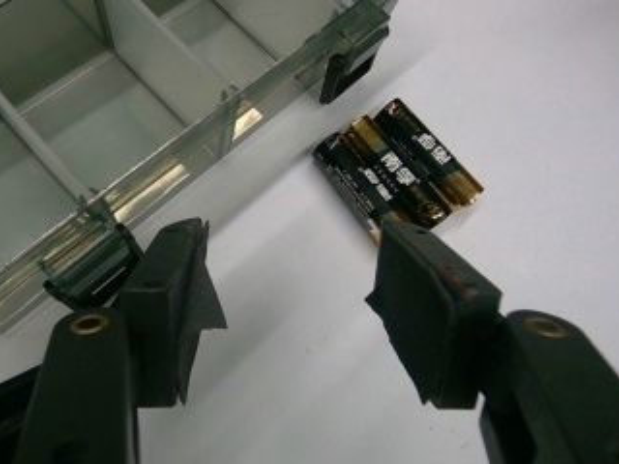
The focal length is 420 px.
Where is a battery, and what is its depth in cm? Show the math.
Position in the image: (401, 124)
Endpoints: (385, 109), (472, 202)
Span in pixels = sqrt((472 - 385)^2 + (202 - 109)^2) = 127 px
Physical span ≈ 4.8 cm
Depth = focal length * physical span / span in pixels = 420 * 4.8 / 127 = 15.9 cm
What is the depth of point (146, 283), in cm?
7.2
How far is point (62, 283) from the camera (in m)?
0.110
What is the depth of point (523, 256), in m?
0.165
